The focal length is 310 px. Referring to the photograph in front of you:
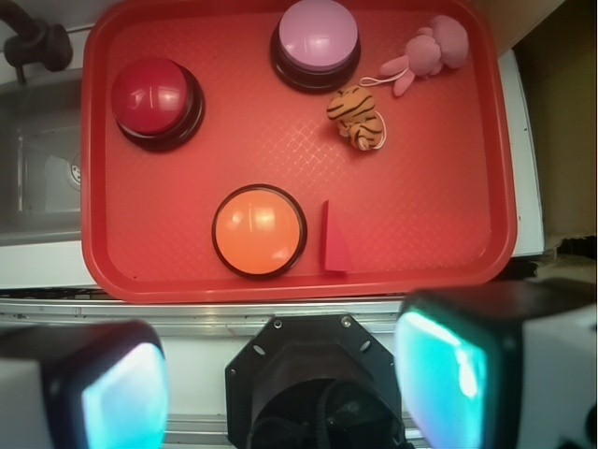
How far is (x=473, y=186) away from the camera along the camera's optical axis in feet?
0.997

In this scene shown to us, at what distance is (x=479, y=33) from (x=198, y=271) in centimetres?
36.7

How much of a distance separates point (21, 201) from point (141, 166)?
13.9cm

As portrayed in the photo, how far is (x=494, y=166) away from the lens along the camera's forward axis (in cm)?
30.0

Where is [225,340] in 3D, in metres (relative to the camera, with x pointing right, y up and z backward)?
(-0.056, -0.106, -0.294)

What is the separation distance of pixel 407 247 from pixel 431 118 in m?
0.133

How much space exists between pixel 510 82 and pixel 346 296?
29.1 centimetres

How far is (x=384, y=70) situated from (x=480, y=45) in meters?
0.109

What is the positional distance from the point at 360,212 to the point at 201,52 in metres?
0.226

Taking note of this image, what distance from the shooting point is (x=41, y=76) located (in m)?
0.305

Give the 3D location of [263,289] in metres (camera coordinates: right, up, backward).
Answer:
(-0.018, -0.056, -0.285)

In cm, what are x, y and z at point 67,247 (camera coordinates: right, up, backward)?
(-21.7, -1.8, -29.8)

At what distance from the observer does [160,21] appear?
11.97 inches

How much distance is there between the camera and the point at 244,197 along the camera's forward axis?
0.274 meters

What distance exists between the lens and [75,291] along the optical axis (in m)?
0.298

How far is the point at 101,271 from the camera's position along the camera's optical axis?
0.284 meters

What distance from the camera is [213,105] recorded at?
30.1 cm

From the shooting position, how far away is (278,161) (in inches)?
11.81
